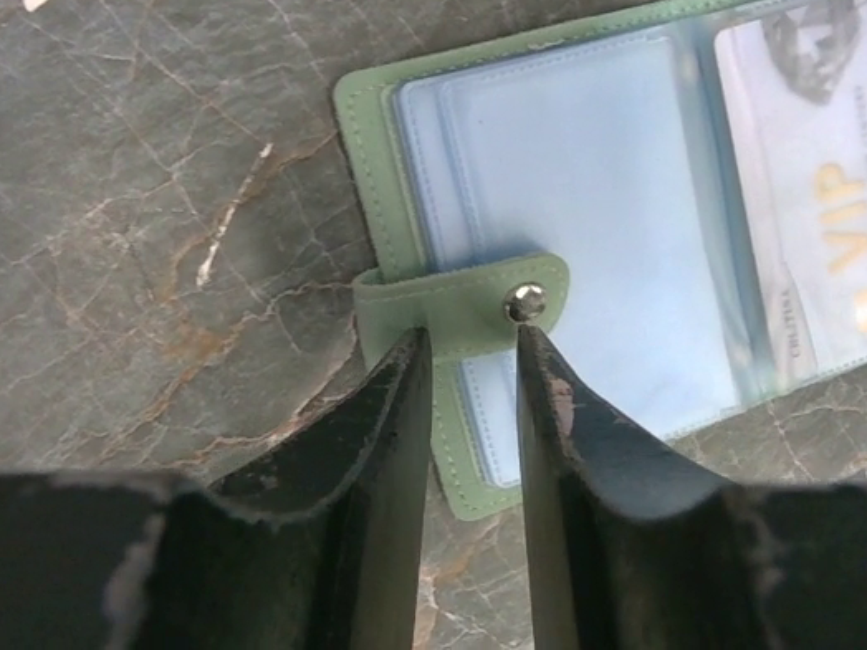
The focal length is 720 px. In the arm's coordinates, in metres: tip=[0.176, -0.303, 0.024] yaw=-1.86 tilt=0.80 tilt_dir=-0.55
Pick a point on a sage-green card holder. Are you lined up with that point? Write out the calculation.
Sage-green card holder: pixel (700, 157)
Spot straight below the gripper: (467, 341)
Offset right in the image ≈ 0.054 m
Offset up in the image ≈ 0.039 m
Image right, in the arm's axes = (cos(yaw), sin(yaw)) = (cos(-1.86), sin(-1.86)) = (-0.285, -0.958)
Image up, in the arm's axes = (-sin(yaw), cos(yaw)) = (0.958, -0.285)
Move = offset right × image right + offset up × image up = 0.054 × (-0.285, -0.958) + 0.039 × (0.958, -0.285) = (0.022, -0.063) m
Target = tip + move = (0.176, -0.303) + (0.022, -0.063) = (0.198, -0.366) m
Distance to move = √(0.022² + (-0.063)²) = 0.067 m
Lined up (within 0.02 m)? 0.067 ≥ 0.02, so no
